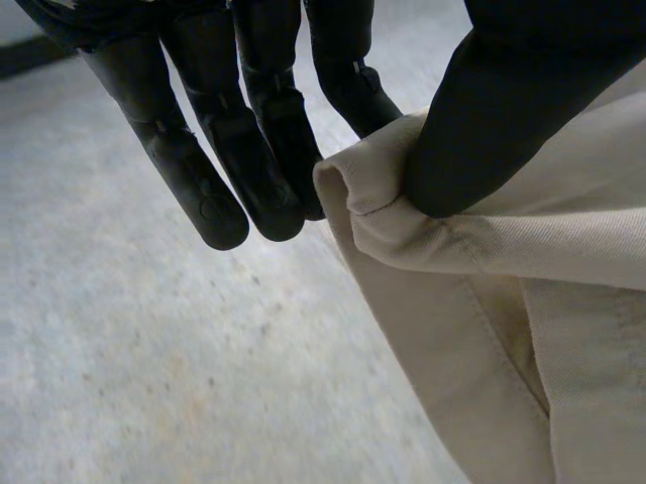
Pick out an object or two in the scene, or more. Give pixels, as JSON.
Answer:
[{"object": "beige garment", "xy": [526, 303]}]

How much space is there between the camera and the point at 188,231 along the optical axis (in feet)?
2.406
